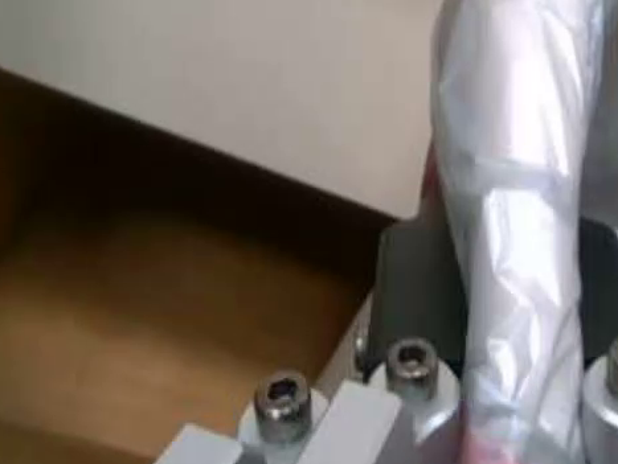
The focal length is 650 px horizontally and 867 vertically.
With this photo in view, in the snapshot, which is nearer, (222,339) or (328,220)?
(222,339)

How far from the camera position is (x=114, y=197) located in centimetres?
64.2

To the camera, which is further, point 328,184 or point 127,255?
point 127,255

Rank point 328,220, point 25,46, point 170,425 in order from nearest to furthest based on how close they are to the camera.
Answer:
point 25,46
point 170,425
point 328,220

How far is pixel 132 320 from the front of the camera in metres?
0.564

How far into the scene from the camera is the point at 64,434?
496mm

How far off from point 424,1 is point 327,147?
78 millimetres

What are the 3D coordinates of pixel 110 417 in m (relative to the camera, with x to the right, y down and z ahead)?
(-0.142, 0.101, 0.511)

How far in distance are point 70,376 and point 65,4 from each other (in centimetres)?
26.5

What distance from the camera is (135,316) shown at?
0.568 meters

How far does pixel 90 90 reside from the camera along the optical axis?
341mm

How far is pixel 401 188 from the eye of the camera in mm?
342

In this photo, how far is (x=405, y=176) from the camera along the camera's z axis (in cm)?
33.9

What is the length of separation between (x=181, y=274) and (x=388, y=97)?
336mm

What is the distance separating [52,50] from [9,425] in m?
0.246

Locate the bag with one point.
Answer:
(514, 157)

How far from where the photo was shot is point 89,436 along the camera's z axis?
0.498 m

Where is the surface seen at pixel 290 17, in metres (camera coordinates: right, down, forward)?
(-0.008, -0.075, 0.305)
